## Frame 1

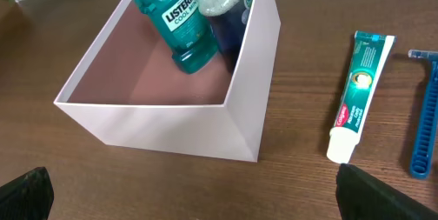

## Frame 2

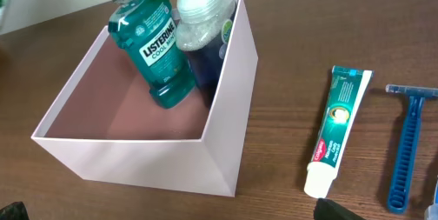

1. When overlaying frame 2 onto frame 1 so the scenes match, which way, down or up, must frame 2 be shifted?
up
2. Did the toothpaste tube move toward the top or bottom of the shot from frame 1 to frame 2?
bottom
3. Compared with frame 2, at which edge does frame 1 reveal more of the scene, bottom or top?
bottom
